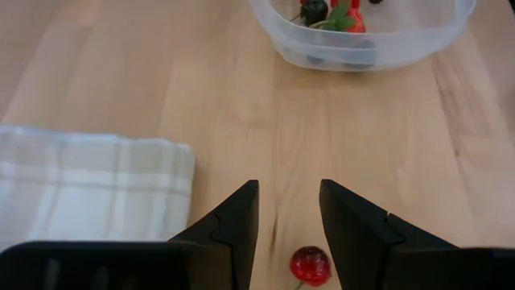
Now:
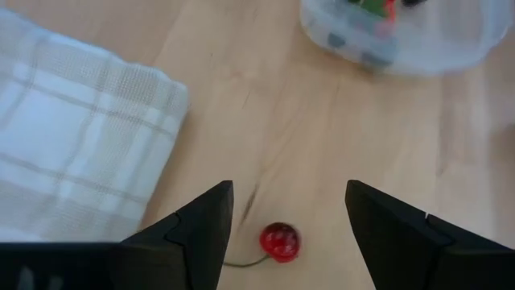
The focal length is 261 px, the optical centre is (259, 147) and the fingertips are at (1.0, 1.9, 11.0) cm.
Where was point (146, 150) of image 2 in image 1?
[166, 213]
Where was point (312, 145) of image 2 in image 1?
[319, 161]
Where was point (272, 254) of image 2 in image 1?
[305, 280]
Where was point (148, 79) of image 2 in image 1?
[154, 149]
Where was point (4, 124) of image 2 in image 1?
[48, 222]
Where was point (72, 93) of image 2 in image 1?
[95, 181]
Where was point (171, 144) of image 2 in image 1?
[188, 200]
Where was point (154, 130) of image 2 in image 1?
[168, 193]
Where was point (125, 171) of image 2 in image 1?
[154, 234]
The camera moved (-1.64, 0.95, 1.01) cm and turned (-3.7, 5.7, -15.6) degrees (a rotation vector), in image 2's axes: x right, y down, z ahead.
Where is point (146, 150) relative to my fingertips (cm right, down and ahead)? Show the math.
In image 1: (166, 213)
Lens distortion: small
Corrected for the turn = (166, 213) rotated by (3.7, -5.7, 15.6) degrees = (124, 166)
Parallax in x = 124 - 146 = -22 px
Pixels from centre = 124 - 259 = -135 px
Depth = (focal length * move right - pixels from centre * move ahead) / parallax = (261 * (-1.64) - (-135) * 1.01) / (-22) = (-428.04 - (-136.35)) / (-22) = -291.69 / (-22) = 13.3 cm
Right of the camera = (x - centre x) * depth / focal length = (146 - 259) * 13.3 / 261 = -5.8 cm
Down from the camera = (y - centre y) * depth / focal length = (150 - 147) * 13.3 / 261 = 0.2 cm
Offset = (right, down, depth) - fingertips = (-5.8, 0.2, 13.3) - (1.0, 1.9, 11.0) = (-6.8, -1.7, 2.3) cm
Is that point where the fingertips would close? no
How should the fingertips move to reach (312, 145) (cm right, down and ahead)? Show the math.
In image 1: (319, 161)
Lens distortion: small
Corrected for the turn = (319, 161) rotated by (3.7, -5.7, 15.6) degrees = (289, 156)
Parallax in x = 289 - 312 = -23 px
Pixels from centre = 289 - 259 = 30 px
Depth = (focal length * move right - pixels from centre * move ahead) / parallax = (261 * (-1.64) - 30 * 1.01) / (-23) = (-428.04 - 30.3) / (-23) = -458.34 / (-23) = 19.9 cm
Right of the camera = (x - centre x) * depth / focal length = (312 - 259) * 19.9 / 261 = 4.0 cm
Down from the camera = (y - centre y) * depth / focal length = (145 - 147) * 19.9 / 261 = -0.2 cm
Offset = (right, down, depth) - fingertips = (4.0, -0.2, 19.9) - (1.0, 1.9, 11.0) = (3.0, -2.1, 8.9) cm
Is that point where the fingertips would close? no
